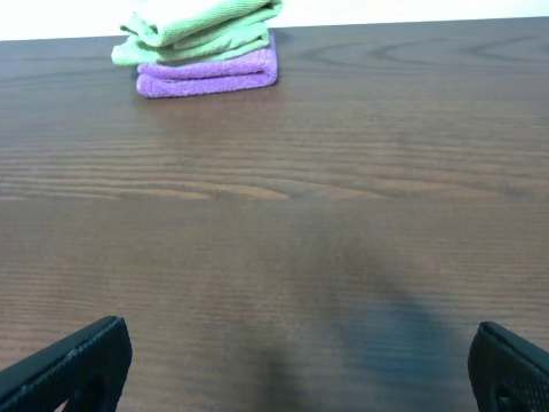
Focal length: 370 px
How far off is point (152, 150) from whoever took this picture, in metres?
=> 0.351 metres.
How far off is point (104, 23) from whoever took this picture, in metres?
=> 0.579 metres.
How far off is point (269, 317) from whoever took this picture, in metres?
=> 0.218 metres.
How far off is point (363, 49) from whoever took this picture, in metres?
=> 0.459 metres.
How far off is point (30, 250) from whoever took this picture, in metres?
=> 0.278 metres.
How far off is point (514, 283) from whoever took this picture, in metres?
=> 0.214 metres.
